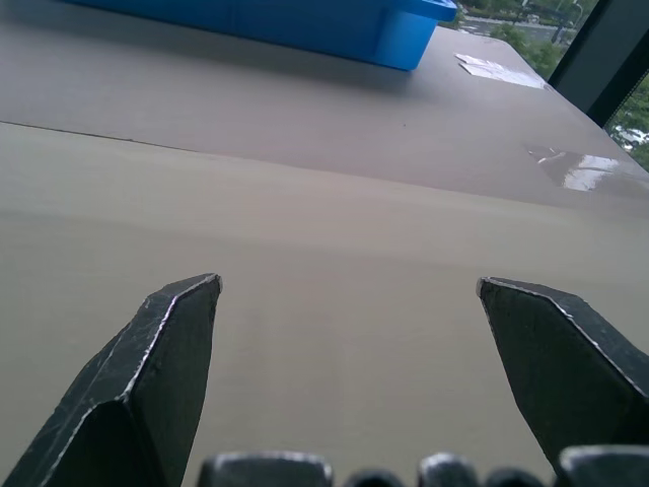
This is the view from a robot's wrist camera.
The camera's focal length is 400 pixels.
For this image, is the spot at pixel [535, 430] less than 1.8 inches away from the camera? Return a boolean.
false
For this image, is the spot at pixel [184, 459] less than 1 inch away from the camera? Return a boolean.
false
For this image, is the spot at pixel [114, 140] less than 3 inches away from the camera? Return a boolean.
false
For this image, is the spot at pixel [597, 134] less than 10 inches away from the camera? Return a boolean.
false
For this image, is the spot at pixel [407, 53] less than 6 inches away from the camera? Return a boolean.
false
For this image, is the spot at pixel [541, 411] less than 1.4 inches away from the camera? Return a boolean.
false
